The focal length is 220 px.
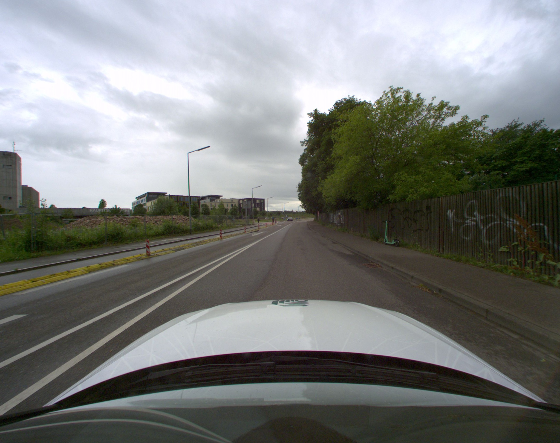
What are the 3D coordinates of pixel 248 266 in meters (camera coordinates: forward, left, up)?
(7.48, 1.04, -1.45)

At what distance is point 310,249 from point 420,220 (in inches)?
193

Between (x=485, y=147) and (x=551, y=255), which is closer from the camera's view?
(x=551, y=255)

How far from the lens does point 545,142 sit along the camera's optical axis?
36321mm

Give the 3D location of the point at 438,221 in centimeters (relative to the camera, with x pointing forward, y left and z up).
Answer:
(798, -580, -1)

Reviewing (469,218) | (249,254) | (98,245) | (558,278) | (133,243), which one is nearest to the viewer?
(558,278)

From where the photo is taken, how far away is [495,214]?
225 inches

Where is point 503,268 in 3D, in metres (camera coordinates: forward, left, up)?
(5.19, -5.35, -1.12)

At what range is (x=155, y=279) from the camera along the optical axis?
5911mm

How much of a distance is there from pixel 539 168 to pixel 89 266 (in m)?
60.8

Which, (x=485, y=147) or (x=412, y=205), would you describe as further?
(x=485, y=147)

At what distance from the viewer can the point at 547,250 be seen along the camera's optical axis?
4.56 m

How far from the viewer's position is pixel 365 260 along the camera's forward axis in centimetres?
804

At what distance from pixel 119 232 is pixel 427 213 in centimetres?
1783

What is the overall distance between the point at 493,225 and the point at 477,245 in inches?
28.9

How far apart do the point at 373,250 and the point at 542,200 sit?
5.14 m

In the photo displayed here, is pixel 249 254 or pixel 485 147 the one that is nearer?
pixel 249 254

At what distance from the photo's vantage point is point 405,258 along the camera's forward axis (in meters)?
7.48

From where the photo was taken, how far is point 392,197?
981 centimetres

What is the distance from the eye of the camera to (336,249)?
1079 cm

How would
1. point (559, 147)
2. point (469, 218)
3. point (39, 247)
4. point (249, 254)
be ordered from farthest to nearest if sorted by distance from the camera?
point (559, 147), point (39, 247), point (249, 254), point (469, 218)

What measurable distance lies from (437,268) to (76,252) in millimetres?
15999

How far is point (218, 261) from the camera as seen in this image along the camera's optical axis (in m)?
8.08
